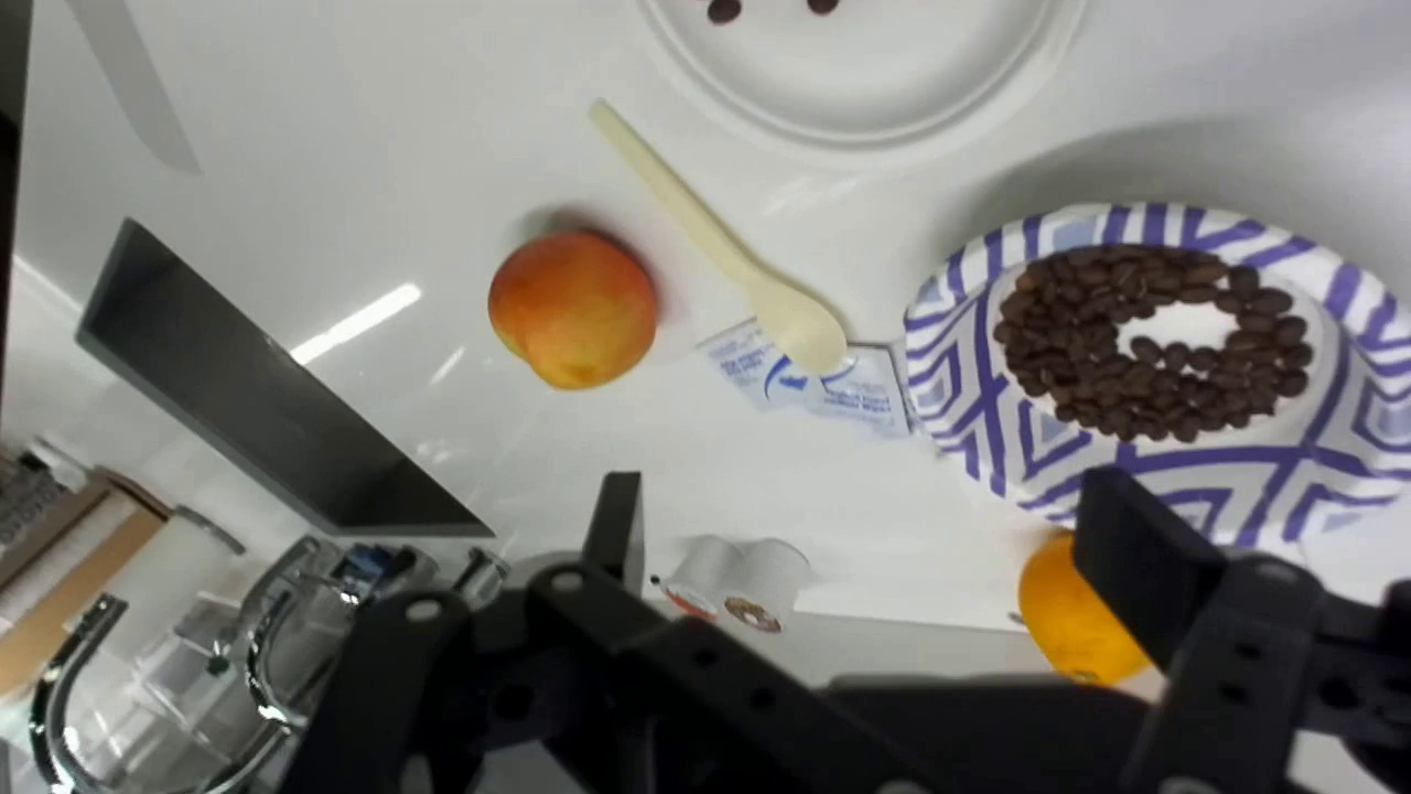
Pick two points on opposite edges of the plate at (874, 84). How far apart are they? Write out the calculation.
True size ≈ 12.1 cm
Opposite edges: (677, 83), (1044, 83)
Size in the image = 1044 − 677 = 367 px
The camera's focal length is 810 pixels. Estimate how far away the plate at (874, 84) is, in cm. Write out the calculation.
Depth = focal length × true size ÷ size in the image = 810 × 12.1 ÷ 367 = 26.7 cm
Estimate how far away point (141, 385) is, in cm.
106.8
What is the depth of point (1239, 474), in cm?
28.8
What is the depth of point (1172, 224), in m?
0.210
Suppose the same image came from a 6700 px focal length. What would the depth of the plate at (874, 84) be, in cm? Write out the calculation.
Depth = focal length × true size ÷ size in the image = 6700 × 12.1 ÷ 367 = 220.9 cm
